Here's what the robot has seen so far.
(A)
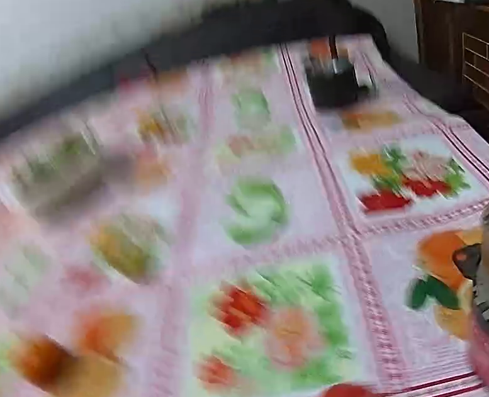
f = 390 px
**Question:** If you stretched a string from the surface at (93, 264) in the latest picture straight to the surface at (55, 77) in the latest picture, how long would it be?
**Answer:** They're about 67.0in apart.

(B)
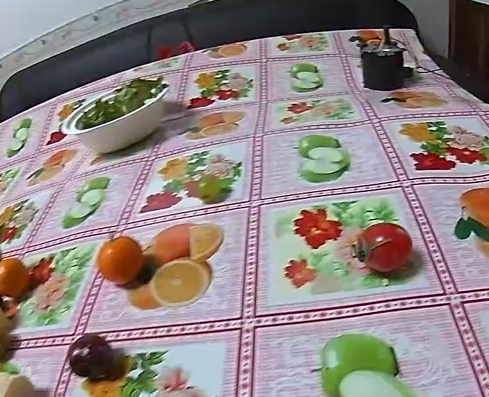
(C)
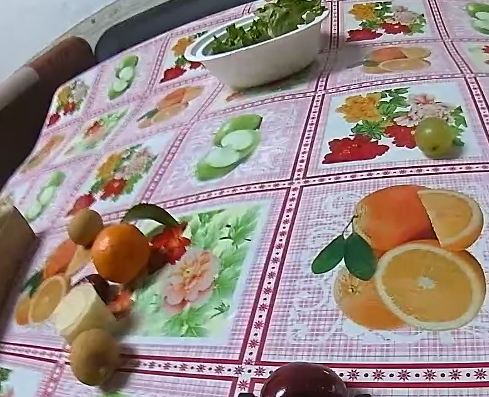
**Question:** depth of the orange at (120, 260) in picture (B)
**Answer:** Roughly 10.3in from the viewpoint.

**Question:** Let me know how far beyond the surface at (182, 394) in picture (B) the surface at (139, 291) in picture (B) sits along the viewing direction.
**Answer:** My estimate is 3.1in.

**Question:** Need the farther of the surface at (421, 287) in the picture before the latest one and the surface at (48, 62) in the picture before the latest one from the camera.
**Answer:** The farther one is the surface at (48, 62) in the picture before the latest one.

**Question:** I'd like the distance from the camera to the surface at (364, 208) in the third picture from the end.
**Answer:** Maybe 10.6in.

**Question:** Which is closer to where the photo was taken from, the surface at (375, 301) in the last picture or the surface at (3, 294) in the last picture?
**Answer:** The surface at (375, 301) in the last picture is the nearer one.

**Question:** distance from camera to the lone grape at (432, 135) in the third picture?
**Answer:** Approximately 7.9in.

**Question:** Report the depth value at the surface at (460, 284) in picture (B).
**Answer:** About 8.1in.

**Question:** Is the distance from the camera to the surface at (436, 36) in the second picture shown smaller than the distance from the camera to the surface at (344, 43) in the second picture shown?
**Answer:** no

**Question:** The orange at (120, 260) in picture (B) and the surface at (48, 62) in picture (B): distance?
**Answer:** Best guess: 68.6in.

